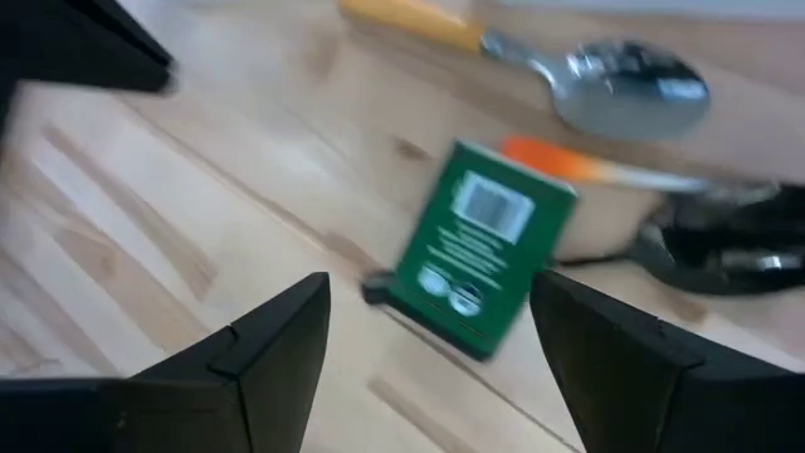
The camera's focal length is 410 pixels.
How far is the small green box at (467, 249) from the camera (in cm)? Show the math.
Real size ≈ 8.0 cm
Opposite edges: (424, 327), (516, 165)
Size in pixels = √((516 - 424)² + (327 - 165)²) = 186 px
Distance = focal length · real size / size in pixels = 410 · 8.0 / 186 = 17.6 cm
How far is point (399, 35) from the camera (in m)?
0.223
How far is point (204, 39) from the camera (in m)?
0.279
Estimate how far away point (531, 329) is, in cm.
19.8
